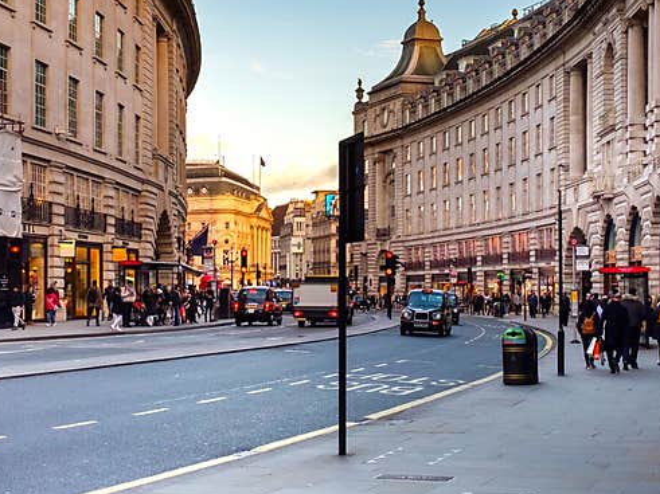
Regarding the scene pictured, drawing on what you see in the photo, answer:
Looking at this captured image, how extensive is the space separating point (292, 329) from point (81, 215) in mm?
10602

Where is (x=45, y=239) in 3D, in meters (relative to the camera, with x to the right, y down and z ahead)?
(-11.52, -0.30, 52.93)

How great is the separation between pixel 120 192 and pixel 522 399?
45.8 m

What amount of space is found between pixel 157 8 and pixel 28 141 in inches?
994

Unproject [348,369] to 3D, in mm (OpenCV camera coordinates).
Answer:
(414, 2724, 29381)

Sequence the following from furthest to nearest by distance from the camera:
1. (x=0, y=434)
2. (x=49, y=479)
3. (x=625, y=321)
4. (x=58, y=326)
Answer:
1. (x=58, y=326)
2. (x=625, y=321)
3. (x=0, y=434)
4. (x=49, y=479)

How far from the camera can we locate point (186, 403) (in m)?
20.0

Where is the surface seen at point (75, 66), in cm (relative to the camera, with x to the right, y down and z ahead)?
(-1110, -790, 5694)

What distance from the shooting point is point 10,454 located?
13.7 m

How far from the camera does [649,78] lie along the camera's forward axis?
57327 mm

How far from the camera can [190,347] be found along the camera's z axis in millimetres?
37916

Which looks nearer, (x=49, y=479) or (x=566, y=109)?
(x=49, y=479)

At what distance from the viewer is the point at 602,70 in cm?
6802

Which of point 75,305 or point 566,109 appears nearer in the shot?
point 75,305

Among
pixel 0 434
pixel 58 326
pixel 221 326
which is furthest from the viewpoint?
pixel 221 326

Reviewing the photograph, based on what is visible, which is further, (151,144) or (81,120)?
(151,144)

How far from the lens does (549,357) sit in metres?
34.7

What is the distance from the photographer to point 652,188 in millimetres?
55032

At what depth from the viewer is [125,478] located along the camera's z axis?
12045 millimetres

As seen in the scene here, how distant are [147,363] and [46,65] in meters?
27.1

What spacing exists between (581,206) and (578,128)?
7989mm

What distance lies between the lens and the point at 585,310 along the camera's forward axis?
32039 millimetres

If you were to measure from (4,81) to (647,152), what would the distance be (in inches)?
1077
